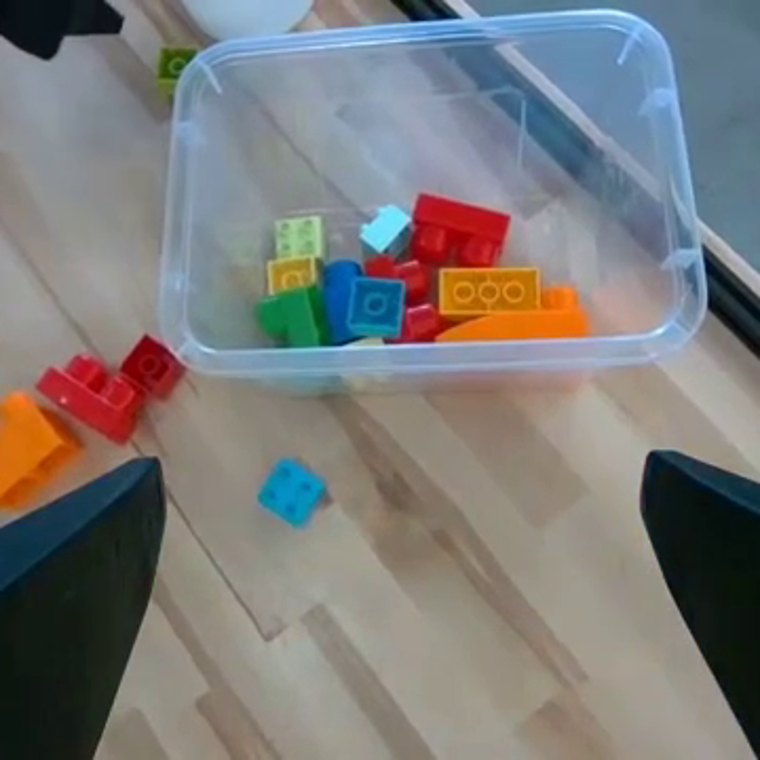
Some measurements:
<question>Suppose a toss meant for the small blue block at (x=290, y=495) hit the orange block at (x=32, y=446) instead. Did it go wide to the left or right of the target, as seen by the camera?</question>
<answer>left</answer>
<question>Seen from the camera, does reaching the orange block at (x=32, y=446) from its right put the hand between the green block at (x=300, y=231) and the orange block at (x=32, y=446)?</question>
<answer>yes</answer>
